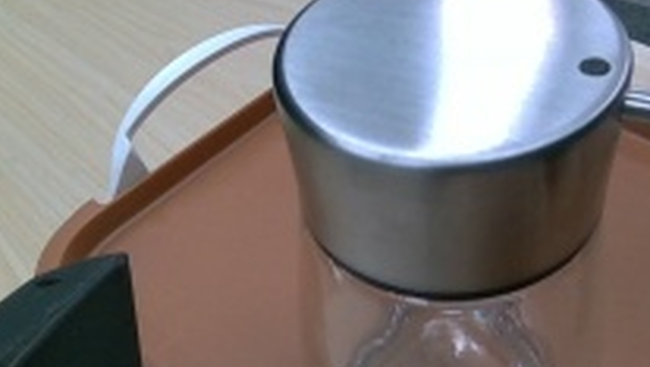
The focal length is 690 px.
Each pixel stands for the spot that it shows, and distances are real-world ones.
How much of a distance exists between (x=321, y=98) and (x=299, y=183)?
0.016 meters

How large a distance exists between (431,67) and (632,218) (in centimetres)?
13.6

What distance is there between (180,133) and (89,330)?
328 millimetres

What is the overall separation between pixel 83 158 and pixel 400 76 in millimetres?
334

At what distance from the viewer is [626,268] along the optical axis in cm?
18.9

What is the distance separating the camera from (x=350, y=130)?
3.46 inches

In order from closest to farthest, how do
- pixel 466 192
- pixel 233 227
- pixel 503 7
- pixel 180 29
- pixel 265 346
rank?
pixel 466 192
pixel 503 7
pixel 265 346
pixel 233 227
pixel 180 29

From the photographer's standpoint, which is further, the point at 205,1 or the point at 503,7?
the point at 205,1

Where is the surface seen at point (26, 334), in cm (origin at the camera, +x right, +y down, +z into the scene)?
(-3.0, 1.6, 7.2)

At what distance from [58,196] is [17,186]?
0.089 ft

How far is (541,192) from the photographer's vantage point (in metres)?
0.085

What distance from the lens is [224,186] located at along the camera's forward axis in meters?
0.233

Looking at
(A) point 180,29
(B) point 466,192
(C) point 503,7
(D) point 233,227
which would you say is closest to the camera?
(B) point 466,192

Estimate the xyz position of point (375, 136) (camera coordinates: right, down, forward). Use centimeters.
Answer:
(0.7, -0.6, 8.6)

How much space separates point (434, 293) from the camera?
0.098m

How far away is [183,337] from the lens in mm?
193

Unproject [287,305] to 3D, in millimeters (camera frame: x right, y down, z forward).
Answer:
(-10, 35, 196)

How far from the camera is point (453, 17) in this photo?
0.341 feet

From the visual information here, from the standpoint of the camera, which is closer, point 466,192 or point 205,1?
point 466,192

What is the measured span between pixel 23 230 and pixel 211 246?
188 mm

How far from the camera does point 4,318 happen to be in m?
0.077

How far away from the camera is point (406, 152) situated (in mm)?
84

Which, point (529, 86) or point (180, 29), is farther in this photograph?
point (180, 29)
